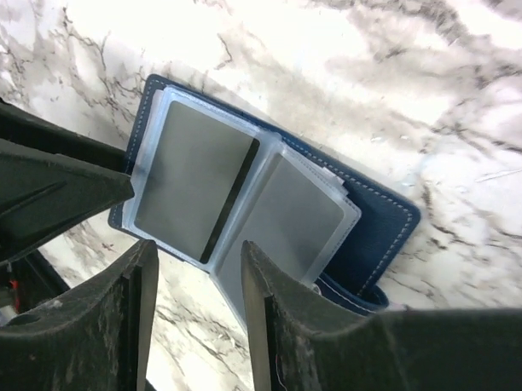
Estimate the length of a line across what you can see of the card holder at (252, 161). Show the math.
Real size ≈ 15.4 cm
Opposite edges: (125, 160), (377, 279)
Size in pixels = √((377 − 125)² + (279 − 160)²) = 279 px
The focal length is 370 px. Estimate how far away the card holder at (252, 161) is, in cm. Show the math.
Depth = focal length × real size / size in pixels = 370 × 15.4 / 279 = 20.4 cm
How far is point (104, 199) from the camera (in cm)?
19.8
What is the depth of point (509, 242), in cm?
14.6
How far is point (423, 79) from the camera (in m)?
0.153
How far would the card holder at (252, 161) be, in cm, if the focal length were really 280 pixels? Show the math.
Depth = focal length × real size / size in pixels = 280 × 15.4 / 279 = 15.5 cm
